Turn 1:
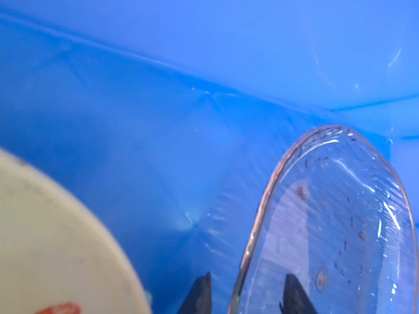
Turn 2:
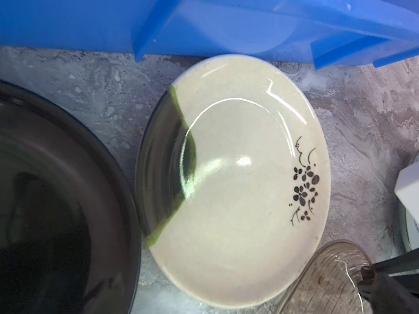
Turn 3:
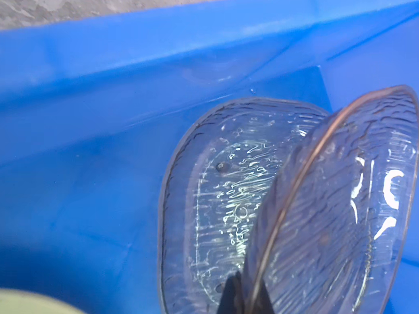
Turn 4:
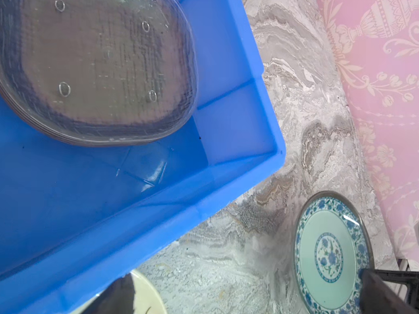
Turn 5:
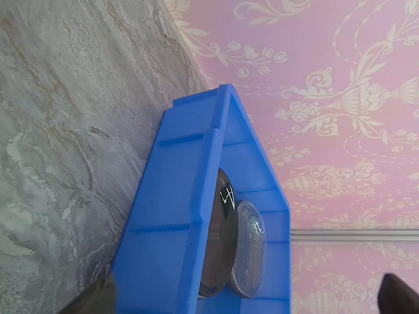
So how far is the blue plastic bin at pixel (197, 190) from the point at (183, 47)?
Approx. 26.8 cm.
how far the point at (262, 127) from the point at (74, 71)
Approx. 41.9 cm.
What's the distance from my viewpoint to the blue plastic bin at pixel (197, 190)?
Approx. 24.6 cm.
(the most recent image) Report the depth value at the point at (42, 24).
Approx. 23.2 cm.
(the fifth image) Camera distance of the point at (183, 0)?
Approx. 41.1 cm.
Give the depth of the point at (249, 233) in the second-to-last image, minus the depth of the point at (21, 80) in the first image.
24.9 cm.
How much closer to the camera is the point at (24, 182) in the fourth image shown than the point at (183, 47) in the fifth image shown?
22.8 cm.
